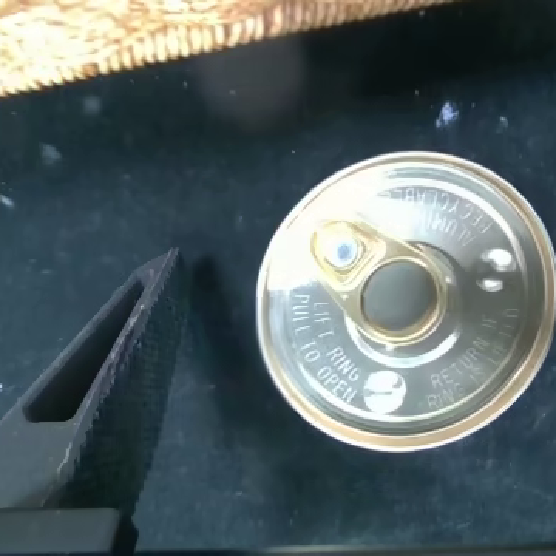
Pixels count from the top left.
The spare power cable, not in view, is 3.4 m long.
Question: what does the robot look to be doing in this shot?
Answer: It looks to be reaching toward a pull-tab can, possibly to pick it up.

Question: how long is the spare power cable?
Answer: 3.4 m

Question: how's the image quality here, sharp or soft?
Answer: It's a bit soft and grainy, with bright glare on the shiny metal.

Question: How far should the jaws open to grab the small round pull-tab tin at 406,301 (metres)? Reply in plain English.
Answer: 0.060 m, roughly.

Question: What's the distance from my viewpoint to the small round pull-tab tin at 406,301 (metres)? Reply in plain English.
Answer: About 0.100 m.

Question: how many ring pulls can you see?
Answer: Just one

